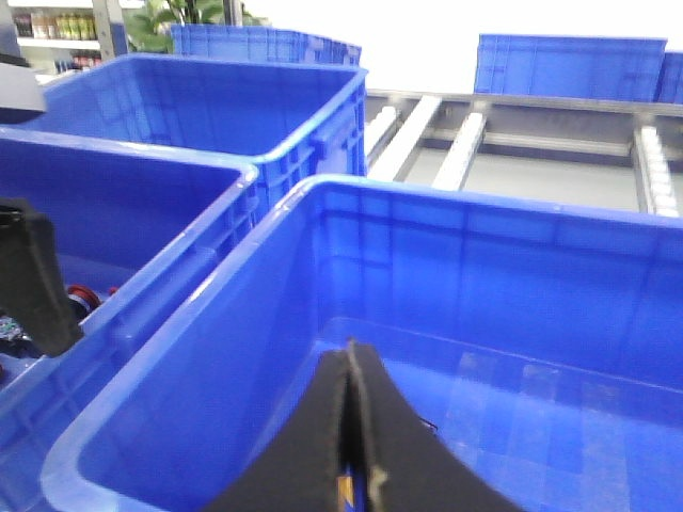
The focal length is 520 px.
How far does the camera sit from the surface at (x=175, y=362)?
The camera is separated from the surface at (x=175, y=362) by 29 cm.
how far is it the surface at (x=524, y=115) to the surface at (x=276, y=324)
Going straight from the surface at (x=524, y=115) to the surface at (x=276, y=324) covers 65 cm.
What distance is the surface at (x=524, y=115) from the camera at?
Relative to the camera, the surface at (x=524, y=115) sits at a depth of 87 cm.
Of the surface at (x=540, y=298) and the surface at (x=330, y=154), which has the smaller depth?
Of the surface at (x=330, y=154) and the surface at (x=540, y=298), the one nearer the lens is the surface at (x=540, y=298).
